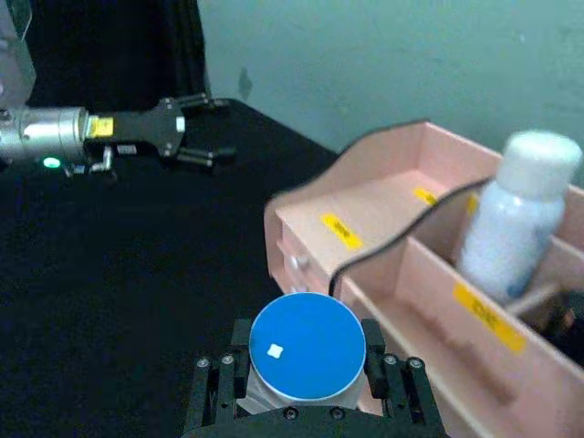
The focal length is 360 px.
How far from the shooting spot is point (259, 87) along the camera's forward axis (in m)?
0.774

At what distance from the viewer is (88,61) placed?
2.801ft

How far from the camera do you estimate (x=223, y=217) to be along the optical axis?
0.475 m

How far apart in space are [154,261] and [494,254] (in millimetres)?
337

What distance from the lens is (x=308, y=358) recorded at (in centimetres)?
14.0

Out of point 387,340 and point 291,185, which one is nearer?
point 387,340

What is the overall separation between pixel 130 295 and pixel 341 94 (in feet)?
1.380

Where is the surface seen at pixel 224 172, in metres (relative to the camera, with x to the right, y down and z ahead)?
(-0.105, -0.076, 0.576)

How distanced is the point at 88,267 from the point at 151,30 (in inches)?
28.17

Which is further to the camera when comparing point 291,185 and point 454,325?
point 291,185

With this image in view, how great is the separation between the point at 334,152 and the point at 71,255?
0.423 metres

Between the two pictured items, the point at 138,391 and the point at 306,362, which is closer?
the point at 306,362

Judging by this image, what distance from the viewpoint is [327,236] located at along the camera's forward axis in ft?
0.996

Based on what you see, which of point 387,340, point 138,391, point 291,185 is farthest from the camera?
point 291,185

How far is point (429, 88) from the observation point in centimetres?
43.4

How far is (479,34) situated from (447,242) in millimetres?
227

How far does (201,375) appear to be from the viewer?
129 millimetres

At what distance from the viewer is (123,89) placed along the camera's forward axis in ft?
3.016

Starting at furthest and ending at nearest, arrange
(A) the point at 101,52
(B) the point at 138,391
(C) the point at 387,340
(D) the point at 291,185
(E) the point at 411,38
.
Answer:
(A) the point at 101,52, (D) the point at 291,185, (E) the point at 411,38, (B) the point at 138,391, (C) the point at 387,340

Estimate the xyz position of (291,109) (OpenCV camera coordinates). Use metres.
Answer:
(0.004, -0.214, 0.704)

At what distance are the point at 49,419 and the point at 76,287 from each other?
140mm

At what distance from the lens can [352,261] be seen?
258 mm

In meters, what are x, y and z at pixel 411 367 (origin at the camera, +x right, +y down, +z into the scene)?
(0.045, 0.055, 0.132)
